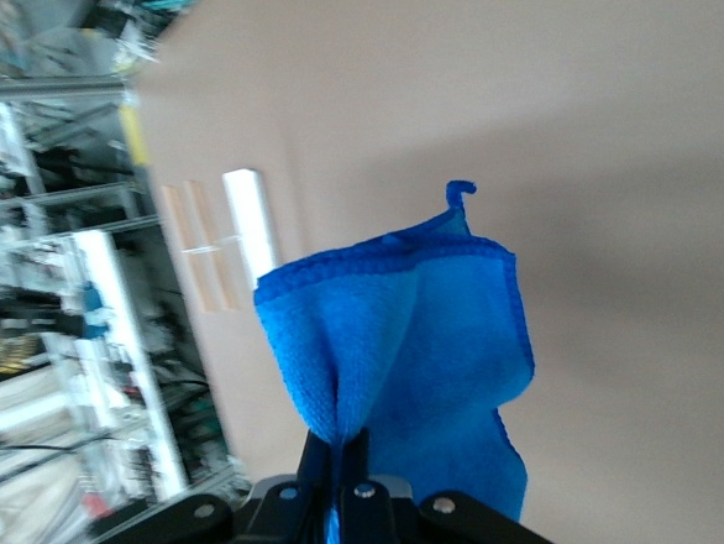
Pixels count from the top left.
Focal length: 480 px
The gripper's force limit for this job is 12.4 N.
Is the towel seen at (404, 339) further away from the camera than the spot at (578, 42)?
No.

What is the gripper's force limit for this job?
The gripper's force limit is 12.4 N.

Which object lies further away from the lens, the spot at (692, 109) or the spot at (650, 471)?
spot at (650, 471)

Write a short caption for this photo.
A blue cloth held in a black gripper above a plain beige surface.

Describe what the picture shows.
A black gripper holds a blue cloth with a small hanging loop in front of a plain beige surface, with a blurry, cluttered area of metal frames and equipment on the left.

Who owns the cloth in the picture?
The photo can't show who owns the cloth.

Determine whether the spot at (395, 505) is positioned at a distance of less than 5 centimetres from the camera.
No.

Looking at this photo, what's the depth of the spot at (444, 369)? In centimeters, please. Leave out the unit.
17.5

